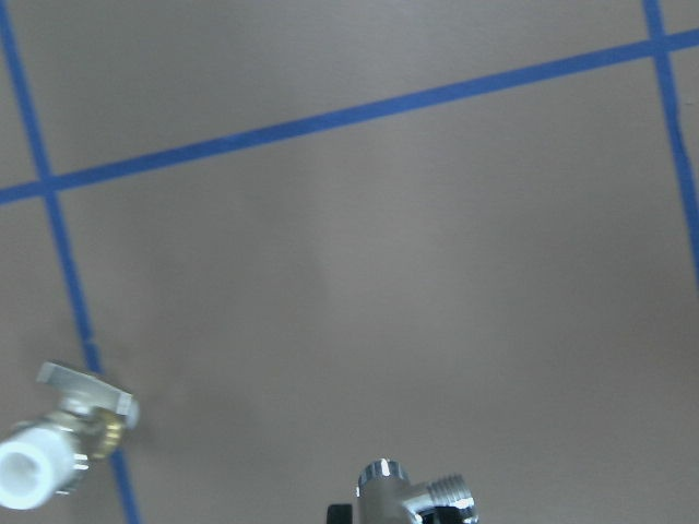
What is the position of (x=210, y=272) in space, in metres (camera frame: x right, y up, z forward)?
(-0.091, -0.008, 0.329)

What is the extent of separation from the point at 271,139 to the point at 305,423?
186 mm

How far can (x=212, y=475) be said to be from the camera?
33.8 centimetres

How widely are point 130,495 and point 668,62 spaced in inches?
17.56

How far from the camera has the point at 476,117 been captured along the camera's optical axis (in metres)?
0.316

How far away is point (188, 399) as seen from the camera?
335 millimetres

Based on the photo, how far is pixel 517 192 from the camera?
31.8 cm

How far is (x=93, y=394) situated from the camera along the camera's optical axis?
31.3cm

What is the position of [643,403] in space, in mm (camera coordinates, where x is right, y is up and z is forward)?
(188, -92, 322)

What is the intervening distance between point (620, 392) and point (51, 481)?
13.22 inches

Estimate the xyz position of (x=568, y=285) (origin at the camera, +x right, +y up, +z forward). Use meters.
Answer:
(0.139, -0.016, 0.320)

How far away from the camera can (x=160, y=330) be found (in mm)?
333

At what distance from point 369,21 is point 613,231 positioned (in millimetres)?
202

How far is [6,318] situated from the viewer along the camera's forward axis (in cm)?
33.8

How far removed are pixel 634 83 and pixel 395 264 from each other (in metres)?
0.185

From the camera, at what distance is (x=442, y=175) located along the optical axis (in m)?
0.319

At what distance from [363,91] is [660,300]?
0.754 ft

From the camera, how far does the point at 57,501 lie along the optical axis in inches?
13.56
